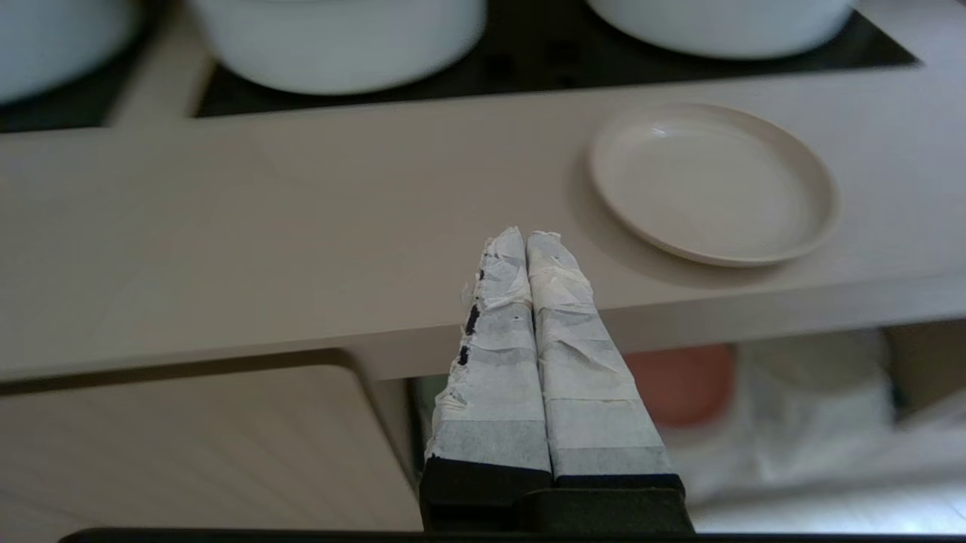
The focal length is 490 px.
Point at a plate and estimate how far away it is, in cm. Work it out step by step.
Location: (714, 183)
Opposite edges: (588, 154), (836, 216)
Size in the image = √((836 - 588)² + (216 - 154)²) = 256 px
Physical size ≈ 20.1 cm
Depth = focal length · physical size / size in the image = 490 · 20.1 / 256 = 38.5 cm
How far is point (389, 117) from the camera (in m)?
0.48
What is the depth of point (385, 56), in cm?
46.4
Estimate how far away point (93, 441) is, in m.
0.38
